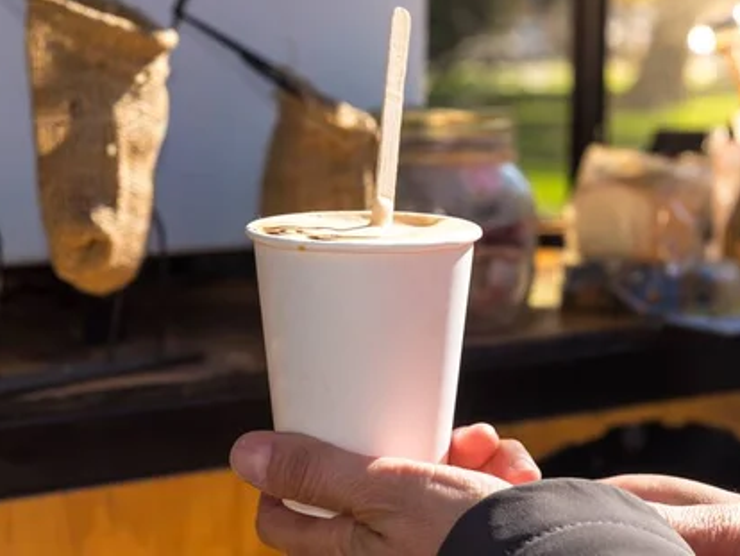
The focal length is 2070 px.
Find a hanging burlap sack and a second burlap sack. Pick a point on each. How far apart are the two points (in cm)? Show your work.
Hanging burlap sack: pixel (97, 129), depth ≈ 112.7 cm
Second burlap sack: pixel (319, 156), depth ≈ 125.0 cm
Difference across the image ≈ 12.1 cm
Depth difference = 125.0 - 112.7 = 12.3 cm
Distance = sqrt(difference across the image^2 + depth difference^2) = sqrt(12.1^2 + 12.3^2) = 17.3 cm
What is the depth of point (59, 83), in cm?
112.8
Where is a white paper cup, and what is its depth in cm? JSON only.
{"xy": [365, 333], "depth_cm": 85.1}
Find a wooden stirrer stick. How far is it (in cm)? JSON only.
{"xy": [392, 117], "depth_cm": 85.3}
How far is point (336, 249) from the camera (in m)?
0.836
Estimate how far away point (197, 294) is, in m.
1.486
